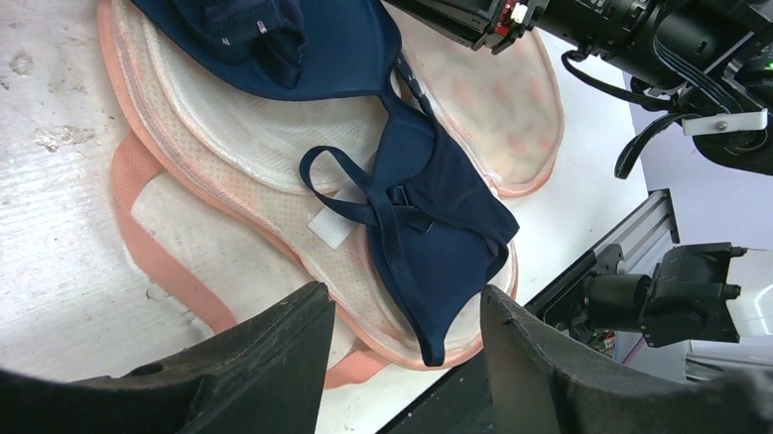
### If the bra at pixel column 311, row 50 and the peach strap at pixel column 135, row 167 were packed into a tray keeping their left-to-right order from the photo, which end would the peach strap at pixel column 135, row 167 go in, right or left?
left

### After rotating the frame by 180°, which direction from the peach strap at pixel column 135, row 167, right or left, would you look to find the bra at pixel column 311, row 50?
left

